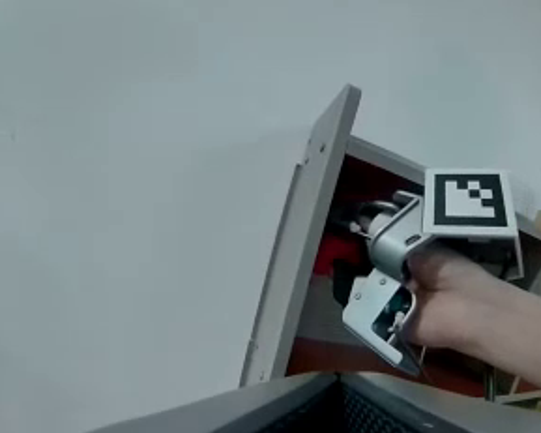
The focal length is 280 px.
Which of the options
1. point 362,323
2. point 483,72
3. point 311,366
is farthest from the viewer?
point 483,72

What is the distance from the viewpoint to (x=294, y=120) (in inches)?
13.77

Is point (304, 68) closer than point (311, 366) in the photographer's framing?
No

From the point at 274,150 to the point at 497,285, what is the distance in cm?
28.0

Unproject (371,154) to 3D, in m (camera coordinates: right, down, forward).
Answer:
(0.082, -0.052, 0.220)

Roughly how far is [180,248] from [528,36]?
2.562 ft

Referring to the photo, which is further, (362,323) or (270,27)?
(270,27)

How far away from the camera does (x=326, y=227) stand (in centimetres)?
26.2

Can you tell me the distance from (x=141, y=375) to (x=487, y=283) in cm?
39.8

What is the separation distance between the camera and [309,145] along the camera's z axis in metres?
0.322

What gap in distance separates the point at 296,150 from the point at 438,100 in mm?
244

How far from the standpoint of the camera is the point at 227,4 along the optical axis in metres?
0.343

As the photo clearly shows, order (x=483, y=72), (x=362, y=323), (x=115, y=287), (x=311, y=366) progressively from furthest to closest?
(x=483, y=72) → (x=115, y=287) → (x=311, y=366) → (x=362, y=323)

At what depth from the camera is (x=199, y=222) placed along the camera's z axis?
0.341 meters

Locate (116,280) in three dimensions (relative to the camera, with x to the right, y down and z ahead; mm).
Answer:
(-187, 73, 333)

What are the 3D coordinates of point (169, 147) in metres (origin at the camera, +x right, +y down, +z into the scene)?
(-0.121, -0.081, 0.339)

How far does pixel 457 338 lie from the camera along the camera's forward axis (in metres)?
0.156

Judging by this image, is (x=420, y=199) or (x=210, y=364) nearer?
(x=420, y=199)

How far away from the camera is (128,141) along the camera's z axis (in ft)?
1.098

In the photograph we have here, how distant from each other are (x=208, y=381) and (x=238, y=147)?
295 mm

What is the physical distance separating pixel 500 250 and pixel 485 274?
2.2cm

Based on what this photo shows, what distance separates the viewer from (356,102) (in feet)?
0.700

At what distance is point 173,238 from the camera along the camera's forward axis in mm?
338
